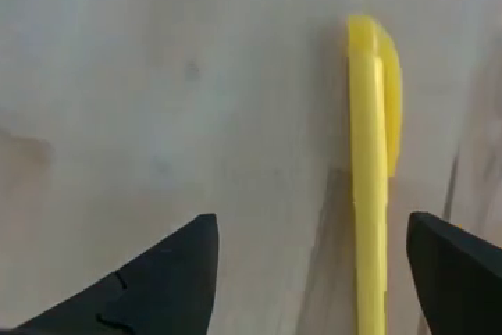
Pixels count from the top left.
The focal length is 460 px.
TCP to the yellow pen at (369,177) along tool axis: 1.5 inches
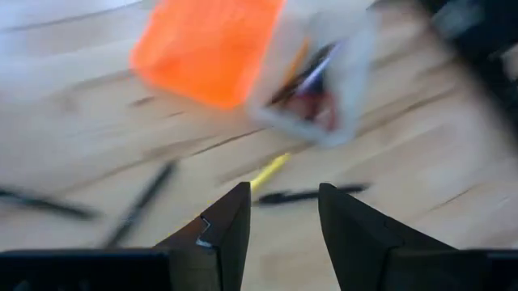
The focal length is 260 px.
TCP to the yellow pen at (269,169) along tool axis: 7.0 inches
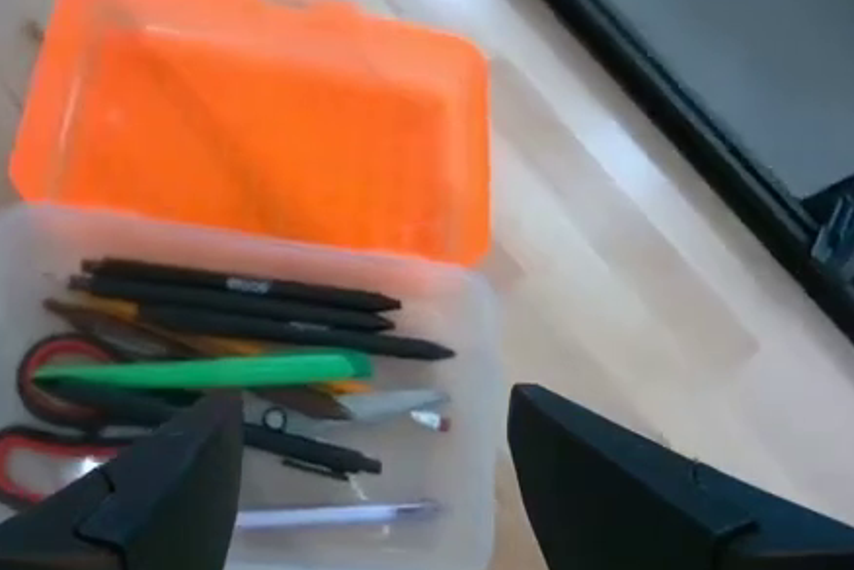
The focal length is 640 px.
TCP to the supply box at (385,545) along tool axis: 5.0 inches
